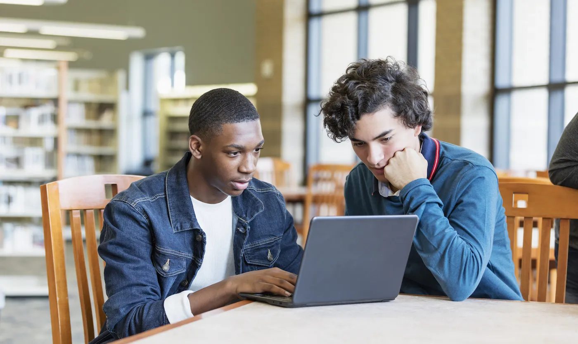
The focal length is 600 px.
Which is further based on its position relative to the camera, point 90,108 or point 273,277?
point 90,108

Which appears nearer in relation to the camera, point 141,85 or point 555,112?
point 555,112

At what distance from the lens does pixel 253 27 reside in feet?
30.2

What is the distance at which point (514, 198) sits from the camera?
1.52 metres

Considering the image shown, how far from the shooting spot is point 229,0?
9391 millimetres

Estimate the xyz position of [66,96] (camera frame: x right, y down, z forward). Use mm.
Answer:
(-2196, -746, 5906)

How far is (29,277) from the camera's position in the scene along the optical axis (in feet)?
15.7

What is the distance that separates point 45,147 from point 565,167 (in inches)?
187

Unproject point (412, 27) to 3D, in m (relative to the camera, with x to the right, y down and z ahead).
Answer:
(1.28, -1.50, 6.22)

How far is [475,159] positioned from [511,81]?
434 centimetres

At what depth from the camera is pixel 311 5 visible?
7.23 m

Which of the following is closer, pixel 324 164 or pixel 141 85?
pixel 324 164

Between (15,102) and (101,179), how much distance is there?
14.5 feet

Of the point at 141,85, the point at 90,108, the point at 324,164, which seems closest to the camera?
the point at 324,164

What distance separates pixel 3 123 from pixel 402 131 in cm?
470

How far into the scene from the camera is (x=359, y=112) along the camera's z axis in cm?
137

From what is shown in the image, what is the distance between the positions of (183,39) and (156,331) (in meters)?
9.49

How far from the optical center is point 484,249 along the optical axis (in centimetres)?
127

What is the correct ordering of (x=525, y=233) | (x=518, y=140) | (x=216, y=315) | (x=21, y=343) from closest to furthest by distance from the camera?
(x=216, y=315)
(x=525, y=233)
(x=21, y=343)
(x=518, y=140)

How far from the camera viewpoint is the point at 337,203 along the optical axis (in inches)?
163

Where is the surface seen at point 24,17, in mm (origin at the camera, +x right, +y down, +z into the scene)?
(-4850, -2836, 10984)

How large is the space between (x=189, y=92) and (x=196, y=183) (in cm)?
846

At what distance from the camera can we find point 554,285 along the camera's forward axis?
209 cm
